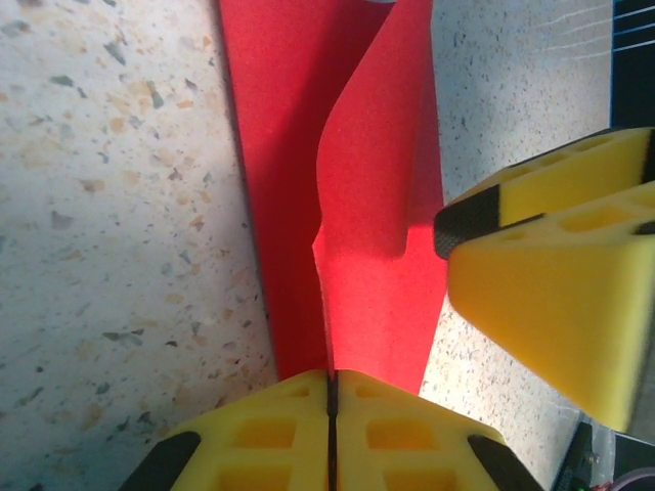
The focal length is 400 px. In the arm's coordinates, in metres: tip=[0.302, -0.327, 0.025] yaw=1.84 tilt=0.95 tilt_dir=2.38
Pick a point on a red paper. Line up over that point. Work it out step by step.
Red paper: pixel (379, 257)
Spot straight below the gripper: (294, 377)
Gap right in the image ≈ 0.035 m
Gap up in the image ≈ 0.029 m
Image right, in the arm's axes = (cos(yaw), sin(yaw)) = (cos(1.84), sin(1.84)) = (-0.266, 0.964)
Image up, in the arm's axes = (-sin(yaw), cos(yaw)) = (-0.964, -0.266)
Move = gap right · image right + gap up · image up = 0.035 · (-0.266, 0.964) + 0.029 · (-0.964, -0.266) = (-0.037, 0.026) m
Goal = tip + move = (0.302, -0.327) + (-0.037, 0.026) = (0.265, -0.301) m
Length of the move = √((-0.037)² + 0.026²) = 0.045 m
Lined up to begin with (within 0.02 m)? 0.045 ≥ 0.02, so no
